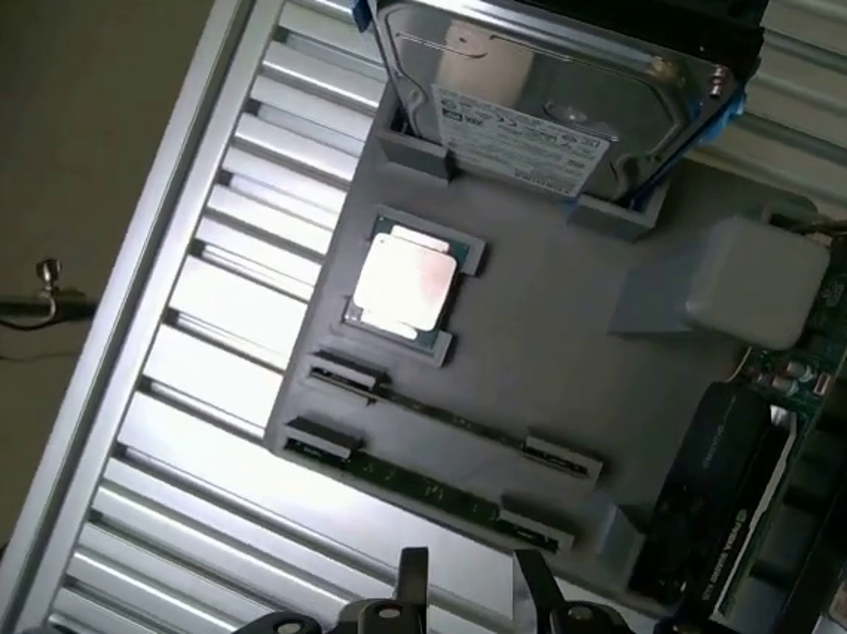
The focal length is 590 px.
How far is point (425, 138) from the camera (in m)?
0.25
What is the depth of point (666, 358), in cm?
28.1
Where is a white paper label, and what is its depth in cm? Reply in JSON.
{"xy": [504, 141], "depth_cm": 22.2}
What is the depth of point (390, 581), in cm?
30.6
